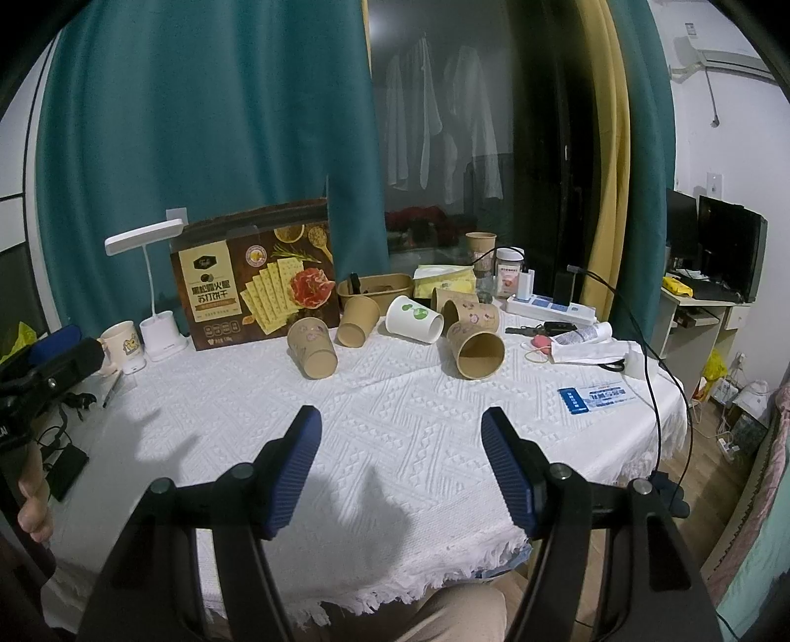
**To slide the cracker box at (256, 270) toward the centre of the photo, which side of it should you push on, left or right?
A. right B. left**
B

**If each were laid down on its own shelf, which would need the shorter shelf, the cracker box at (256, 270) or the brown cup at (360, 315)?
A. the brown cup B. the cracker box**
A

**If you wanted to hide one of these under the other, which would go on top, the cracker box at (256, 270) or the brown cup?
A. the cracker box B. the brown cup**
A

